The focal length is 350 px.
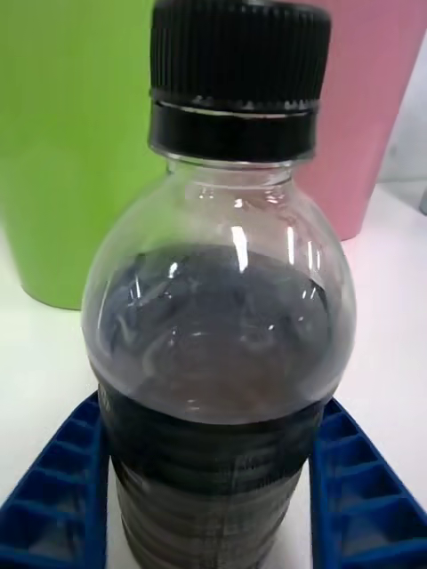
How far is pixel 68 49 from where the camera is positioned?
0.17 metres

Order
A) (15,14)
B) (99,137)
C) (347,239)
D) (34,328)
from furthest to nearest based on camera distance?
(347,239)
(34,328)
(99,137)
(15,14)

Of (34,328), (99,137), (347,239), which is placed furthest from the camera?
(347,239)

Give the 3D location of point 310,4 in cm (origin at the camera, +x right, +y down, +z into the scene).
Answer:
(7.6, -21.8, 26.8)

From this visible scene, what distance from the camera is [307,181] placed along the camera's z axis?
1.132 ft

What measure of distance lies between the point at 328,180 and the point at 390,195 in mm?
236

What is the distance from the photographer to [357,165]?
0.34 meters

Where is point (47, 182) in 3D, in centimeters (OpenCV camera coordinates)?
(-10.2, -6.4, 21.5)

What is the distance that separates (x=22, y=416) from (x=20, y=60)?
19.0 cm

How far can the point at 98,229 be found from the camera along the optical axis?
0.775 ft

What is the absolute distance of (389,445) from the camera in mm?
183

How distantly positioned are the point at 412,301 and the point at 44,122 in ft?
1.00

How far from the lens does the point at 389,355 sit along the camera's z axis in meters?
0.24

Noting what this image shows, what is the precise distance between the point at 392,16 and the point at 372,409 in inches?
11.43

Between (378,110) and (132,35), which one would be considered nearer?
(132,35)

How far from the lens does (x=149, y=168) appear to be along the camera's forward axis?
234mm

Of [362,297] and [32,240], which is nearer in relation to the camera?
[32,240]

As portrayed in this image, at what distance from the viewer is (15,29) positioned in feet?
0.55

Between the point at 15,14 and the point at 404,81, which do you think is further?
the point at 404,81

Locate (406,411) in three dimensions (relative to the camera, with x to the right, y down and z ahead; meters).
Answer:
(0.113, 0.073, 0.202)

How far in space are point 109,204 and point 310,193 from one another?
209 mm

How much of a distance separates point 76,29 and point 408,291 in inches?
12.28

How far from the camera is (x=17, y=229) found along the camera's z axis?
242 millimetres
